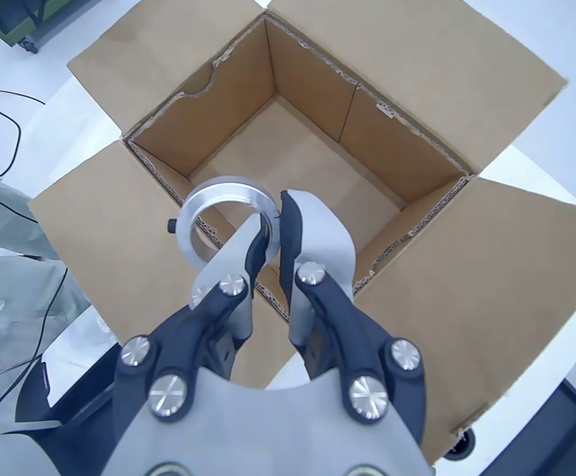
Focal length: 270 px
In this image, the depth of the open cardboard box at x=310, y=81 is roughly 33 centimeters.
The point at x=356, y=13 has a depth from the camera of 26 centimeters.
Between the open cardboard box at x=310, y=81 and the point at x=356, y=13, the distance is 10 centimeters.
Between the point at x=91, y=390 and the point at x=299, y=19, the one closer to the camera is the point at x=299, y=19.
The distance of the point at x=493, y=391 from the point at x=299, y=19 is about 38 centimeters.
